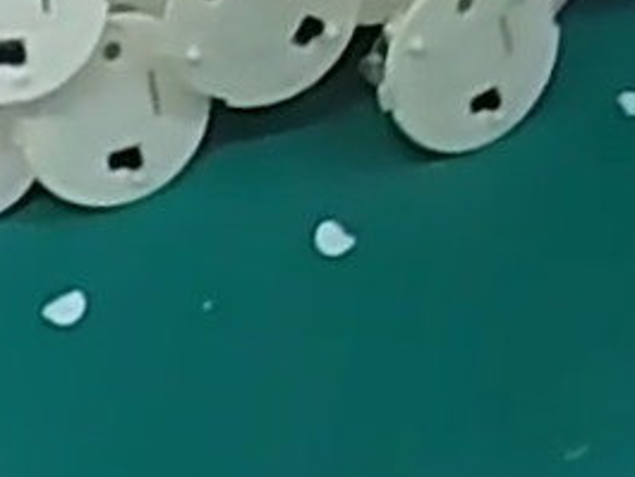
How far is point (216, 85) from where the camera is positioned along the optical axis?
1.107 feet

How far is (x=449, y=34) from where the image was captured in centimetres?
33.7

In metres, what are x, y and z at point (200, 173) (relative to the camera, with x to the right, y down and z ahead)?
(-0.024, -0.013, 0.346)

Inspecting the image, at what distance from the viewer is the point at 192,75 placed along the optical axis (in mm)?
334

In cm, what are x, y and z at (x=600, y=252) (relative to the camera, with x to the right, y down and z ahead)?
(5.6, 0.3, 34.0)

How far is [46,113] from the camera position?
32.9 cm

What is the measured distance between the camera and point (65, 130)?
1.092 feet

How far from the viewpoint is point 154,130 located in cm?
34.2

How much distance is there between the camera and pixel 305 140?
352 millimetres

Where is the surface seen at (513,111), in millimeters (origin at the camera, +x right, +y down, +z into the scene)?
(40, -26, 353)

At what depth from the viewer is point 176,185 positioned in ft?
1.132

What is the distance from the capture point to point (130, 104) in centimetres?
33.7
